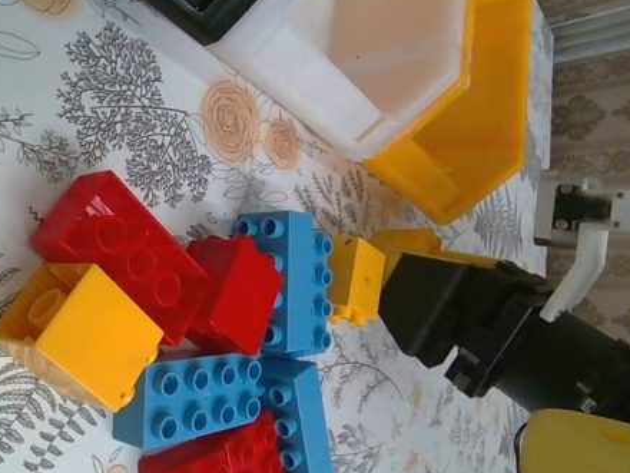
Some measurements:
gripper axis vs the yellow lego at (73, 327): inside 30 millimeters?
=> nope
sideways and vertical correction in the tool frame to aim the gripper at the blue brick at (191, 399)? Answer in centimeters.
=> 2.0 centimeters to the left / 8.2 centimeters down
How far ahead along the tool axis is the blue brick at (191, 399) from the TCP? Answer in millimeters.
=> 101 millimeters
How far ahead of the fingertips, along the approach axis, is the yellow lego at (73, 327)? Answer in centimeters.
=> 7.0 centimeters
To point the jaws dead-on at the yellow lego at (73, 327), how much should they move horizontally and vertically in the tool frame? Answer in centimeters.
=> 5.1 centimeters to the left / 2.7 centimeters down
